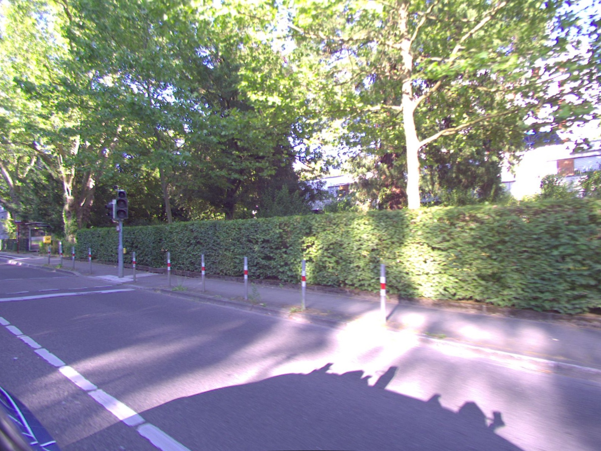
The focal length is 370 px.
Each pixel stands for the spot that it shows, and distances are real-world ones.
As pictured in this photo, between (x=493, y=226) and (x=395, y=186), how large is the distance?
16.9 m

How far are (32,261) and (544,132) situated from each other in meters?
29.4

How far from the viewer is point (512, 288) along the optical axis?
6.32 metres

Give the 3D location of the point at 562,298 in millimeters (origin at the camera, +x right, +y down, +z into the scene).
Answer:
(4157, 1127, 5788)

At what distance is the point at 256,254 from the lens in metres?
10.7

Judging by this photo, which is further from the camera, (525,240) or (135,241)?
(135,241)

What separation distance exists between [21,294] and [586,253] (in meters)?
12.9

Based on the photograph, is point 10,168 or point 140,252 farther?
point 10,168

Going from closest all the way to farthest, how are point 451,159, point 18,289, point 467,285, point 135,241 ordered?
point 467,285 < point 18,289 < point 135,241 < point 451,159

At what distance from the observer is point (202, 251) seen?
41.8ft

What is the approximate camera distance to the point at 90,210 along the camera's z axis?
28360 millimetres

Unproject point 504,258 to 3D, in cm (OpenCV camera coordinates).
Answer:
(347, 54, 624)

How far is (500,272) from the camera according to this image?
664 centimetres

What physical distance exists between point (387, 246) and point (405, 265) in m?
0.56

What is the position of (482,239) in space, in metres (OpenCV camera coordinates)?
(3.24, 0.25, 6.53)

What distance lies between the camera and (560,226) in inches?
244

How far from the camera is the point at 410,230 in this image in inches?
297

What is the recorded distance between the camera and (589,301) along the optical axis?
549 cm

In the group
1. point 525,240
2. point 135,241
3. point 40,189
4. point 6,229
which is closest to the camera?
point 525,240

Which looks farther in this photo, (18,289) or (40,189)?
(40,189)

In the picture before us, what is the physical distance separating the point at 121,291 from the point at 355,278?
7142 mm

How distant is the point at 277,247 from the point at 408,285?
3866 mm

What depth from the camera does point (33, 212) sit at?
29.3 metres
